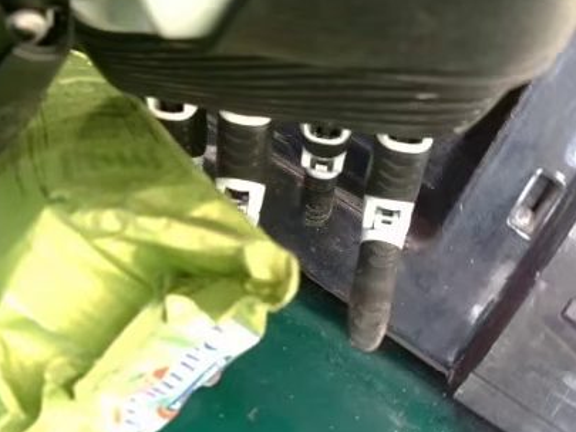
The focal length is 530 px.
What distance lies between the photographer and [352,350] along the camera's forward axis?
208 millimetres

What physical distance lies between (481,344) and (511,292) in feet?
0.077

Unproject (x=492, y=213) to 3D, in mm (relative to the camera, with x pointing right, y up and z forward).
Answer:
(82, 1, 203)

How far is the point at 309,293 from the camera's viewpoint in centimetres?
23.0

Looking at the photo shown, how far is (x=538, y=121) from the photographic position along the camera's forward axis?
0.197 metres

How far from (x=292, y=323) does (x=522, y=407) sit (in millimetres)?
91

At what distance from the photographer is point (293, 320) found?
0.203 meters

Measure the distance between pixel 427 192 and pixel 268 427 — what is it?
0.415 feet

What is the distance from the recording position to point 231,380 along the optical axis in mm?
137

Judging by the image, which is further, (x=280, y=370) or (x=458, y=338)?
(x=458, y=338)

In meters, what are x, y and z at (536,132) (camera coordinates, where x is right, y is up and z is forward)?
(0.099, 0.034, 0.197)

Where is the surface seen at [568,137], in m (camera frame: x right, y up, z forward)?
(0.111, 0.033, 0.193)

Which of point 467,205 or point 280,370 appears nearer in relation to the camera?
point 280,370

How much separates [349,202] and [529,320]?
8.9 centimetres

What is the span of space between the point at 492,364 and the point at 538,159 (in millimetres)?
83

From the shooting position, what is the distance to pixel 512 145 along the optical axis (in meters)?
0.200

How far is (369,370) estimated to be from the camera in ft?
0.648

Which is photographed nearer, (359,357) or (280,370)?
(280,370)

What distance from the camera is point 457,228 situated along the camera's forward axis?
8.16 inches

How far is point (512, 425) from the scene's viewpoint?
17.1cm

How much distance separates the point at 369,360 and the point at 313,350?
0.034 metres
